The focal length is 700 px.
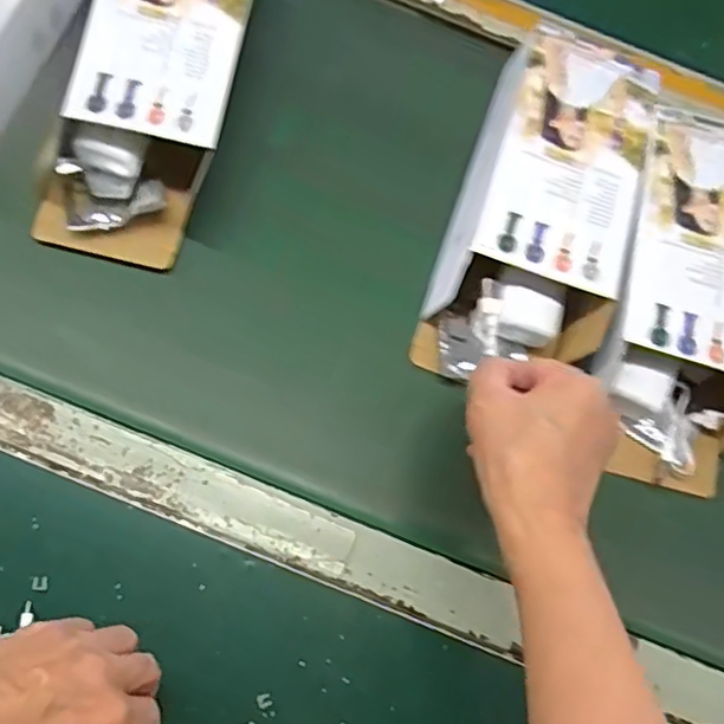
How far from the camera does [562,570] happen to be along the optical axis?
0.32 metres

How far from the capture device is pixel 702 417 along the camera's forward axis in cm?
50.2

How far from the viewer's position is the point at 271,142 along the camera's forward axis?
49.2 cm

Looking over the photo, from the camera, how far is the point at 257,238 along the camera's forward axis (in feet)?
1.65

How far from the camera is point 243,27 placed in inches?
19.60

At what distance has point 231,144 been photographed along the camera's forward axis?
18.87 inches

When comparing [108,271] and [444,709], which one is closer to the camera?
[444,709]

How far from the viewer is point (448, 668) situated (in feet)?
1.34

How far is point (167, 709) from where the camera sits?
361 millimetres

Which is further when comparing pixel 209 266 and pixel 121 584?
pixel 209 266

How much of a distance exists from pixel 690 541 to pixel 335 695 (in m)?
0.36

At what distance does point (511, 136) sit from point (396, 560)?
0.29 m

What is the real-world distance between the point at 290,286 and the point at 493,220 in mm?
145

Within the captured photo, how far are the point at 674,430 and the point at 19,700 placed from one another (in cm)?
43.1

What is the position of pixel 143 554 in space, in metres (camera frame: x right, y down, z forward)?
(-0.129, 0.114, 0.390)

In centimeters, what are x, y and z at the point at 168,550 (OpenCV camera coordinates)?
(-11.5, 11.2, 39.3)

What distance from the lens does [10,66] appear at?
47.9cm

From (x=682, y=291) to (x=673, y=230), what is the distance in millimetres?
45

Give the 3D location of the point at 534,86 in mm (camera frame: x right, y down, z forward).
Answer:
(112, -182, 521)

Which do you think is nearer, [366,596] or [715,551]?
[366,596]

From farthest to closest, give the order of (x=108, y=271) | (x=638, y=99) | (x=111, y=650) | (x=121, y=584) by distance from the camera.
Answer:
(x=638, y=99) > (x=108, y=271) > (x=121, y=584) > (x=111, y=650)

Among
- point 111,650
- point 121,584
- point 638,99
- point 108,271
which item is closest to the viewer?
point 111,650

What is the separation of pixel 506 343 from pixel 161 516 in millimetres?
263
